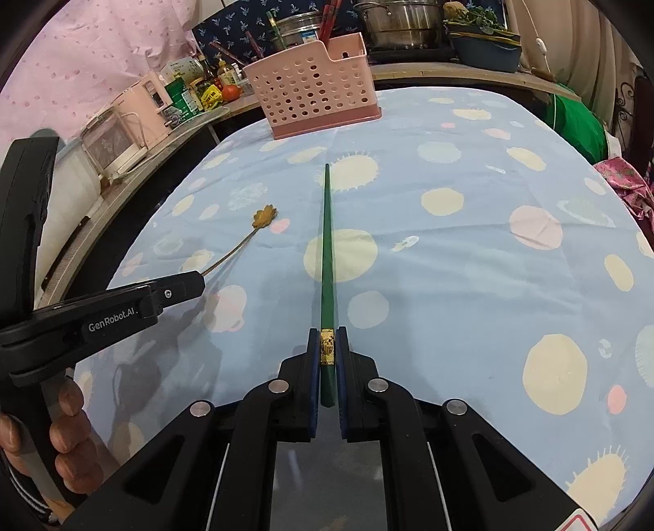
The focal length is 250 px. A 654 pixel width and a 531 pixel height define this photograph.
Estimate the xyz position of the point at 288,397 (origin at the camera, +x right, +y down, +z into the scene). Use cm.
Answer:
(-1.3, 3.9, 7.3)

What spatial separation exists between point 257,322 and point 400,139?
0.814ft

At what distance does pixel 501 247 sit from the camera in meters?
0.139

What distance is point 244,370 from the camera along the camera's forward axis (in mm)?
143

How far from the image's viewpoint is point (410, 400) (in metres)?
0.068

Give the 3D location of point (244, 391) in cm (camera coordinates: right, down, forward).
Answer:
(-5.0, 7.0, 13.4)

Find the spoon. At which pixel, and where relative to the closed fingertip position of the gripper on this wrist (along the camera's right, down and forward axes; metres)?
(261,220), offset (-0.064, -0.087, 0.099)

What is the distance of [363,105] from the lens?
1.029 feet

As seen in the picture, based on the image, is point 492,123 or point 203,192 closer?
point 492,123

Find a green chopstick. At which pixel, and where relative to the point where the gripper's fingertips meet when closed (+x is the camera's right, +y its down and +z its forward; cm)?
(327, 237), offset (-0.2, -6.3, 5.0)

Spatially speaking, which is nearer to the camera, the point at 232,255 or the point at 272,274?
the point at 272,274

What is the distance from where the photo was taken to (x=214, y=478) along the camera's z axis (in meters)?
0.050

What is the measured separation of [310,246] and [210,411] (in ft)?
0.479

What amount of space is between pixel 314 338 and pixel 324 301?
34mm

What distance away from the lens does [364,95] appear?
30.1cm

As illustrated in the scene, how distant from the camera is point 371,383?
0.077 m

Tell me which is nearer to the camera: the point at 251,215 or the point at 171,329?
the point at 171,329

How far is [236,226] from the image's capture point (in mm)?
242

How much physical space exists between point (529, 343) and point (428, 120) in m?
0.307

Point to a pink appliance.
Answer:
(135,119)
